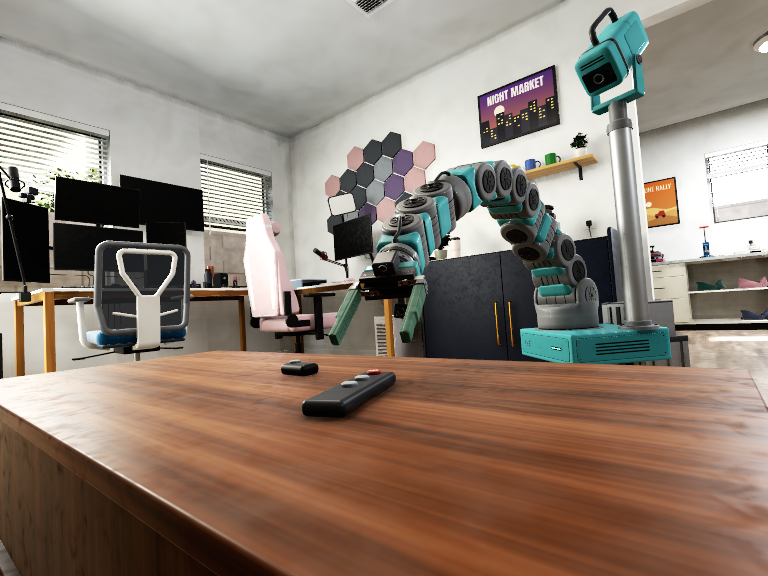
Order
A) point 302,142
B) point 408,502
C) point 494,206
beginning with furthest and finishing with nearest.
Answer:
1. point 302,142
2. point 494,206
3. point 408,502

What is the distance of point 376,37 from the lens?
3.30 m

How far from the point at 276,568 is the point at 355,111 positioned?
15.407ft

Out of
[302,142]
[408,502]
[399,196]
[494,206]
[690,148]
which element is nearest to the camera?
[408,502]

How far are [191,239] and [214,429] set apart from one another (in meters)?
4.13

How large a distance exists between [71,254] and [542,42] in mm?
3857

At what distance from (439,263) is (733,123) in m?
4.78

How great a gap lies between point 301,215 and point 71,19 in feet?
8.59

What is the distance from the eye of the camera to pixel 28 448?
489mm

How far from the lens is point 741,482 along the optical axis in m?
0.20

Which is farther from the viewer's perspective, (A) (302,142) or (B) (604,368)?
(A) (302,142)

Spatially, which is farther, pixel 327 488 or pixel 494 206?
pixel 494 206

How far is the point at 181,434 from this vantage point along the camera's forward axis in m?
0.34

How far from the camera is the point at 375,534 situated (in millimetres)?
173

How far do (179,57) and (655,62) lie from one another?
14.554 ft

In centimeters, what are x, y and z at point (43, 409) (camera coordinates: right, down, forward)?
(-41.3, 14.7, 48.5)

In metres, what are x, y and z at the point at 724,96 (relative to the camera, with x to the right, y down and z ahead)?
(4.016, -2.259, 4.720)

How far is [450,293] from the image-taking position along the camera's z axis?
3051 millimetres

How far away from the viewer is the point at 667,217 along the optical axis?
543.3 cm

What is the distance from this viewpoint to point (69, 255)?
2.83 metres

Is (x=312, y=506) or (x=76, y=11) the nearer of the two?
(x=312, y=506)

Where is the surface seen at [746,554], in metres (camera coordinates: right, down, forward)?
(0.131, 0.096, 0.145)

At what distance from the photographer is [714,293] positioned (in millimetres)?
5123
